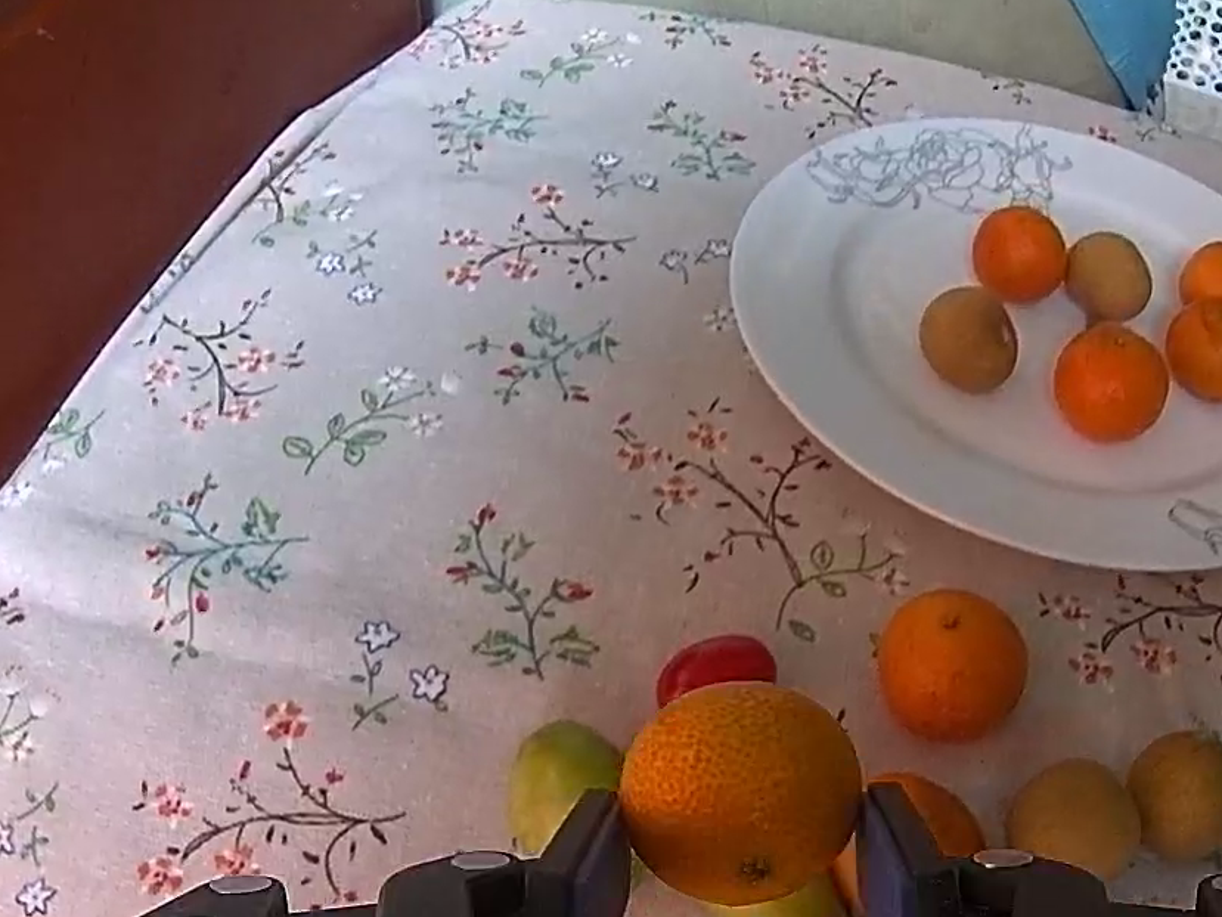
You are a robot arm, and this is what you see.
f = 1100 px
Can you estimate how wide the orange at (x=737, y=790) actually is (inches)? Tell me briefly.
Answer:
Side to side, the width of the orange at (x=737, y=790) is about 1.2 in.
